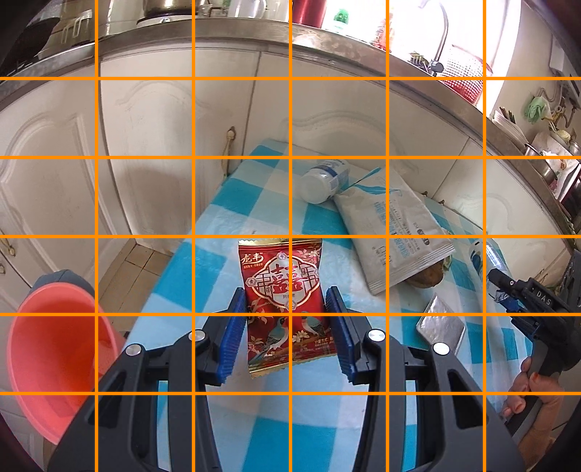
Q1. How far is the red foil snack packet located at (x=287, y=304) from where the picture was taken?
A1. About 113 mm.

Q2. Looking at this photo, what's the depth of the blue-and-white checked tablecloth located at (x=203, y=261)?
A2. About 176 mm.

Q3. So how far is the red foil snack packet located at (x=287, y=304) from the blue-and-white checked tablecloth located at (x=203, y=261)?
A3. About 95 mm.

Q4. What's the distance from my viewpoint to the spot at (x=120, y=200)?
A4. About 578 mm.

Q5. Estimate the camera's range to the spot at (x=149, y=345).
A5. About 117 mm.

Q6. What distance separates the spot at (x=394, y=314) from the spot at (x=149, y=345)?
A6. About 205 mm.

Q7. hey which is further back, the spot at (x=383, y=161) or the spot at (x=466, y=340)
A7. The spot at (x=383, y=161).

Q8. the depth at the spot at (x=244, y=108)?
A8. About 343 mm.

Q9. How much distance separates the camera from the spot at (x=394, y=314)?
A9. About 183 mm.

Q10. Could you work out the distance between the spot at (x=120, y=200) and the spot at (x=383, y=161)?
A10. About 756 mm.

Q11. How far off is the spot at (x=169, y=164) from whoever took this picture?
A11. About 451 mm.

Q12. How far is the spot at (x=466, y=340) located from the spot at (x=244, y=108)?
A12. About 477 mm.

